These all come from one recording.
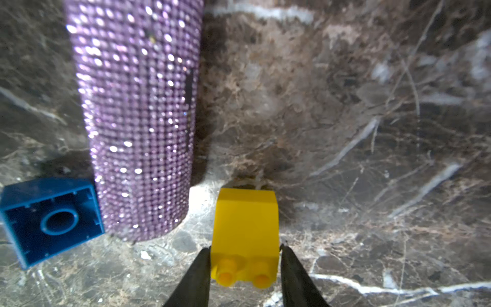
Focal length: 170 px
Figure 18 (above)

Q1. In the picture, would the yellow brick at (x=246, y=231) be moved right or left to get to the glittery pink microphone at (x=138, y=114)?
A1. Left

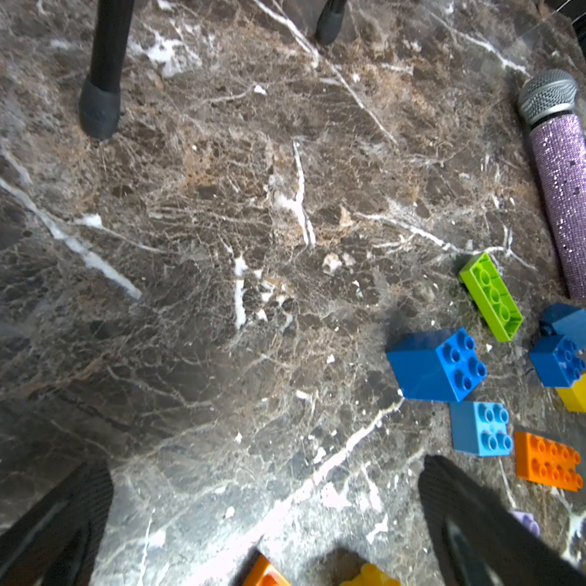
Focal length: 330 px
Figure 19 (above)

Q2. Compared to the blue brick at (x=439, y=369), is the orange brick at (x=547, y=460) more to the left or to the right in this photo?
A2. Right

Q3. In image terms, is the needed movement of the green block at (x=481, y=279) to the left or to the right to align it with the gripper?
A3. Left

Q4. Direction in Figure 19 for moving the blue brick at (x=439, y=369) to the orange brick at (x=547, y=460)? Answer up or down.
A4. Down

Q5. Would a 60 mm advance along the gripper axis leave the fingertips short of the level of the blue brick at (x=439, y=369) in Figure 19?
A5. Yes

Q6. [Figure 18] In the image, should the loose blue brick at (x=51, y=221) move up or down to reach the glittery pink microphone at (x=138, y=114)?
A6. Up

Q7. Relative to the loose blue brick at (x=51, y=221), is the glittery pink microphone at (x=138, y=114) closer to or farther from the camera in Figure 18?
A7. Closer

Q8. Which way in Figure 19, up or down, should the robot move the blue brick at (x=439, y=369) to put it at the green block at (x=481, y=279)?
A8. Up

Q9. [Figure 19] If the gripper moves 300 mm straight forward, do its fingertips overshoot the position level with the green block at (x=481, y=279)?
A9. Yes

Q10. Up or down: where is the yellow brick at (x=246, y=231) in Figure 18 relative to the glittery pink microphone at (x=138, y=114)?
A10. Down

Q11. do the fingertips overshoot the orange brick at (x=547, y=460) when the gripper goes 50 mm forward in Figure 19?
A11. No

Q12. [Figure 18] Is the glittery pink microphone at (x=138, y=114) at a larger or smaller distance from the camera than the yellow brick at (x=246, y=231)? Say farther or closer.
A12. Closer

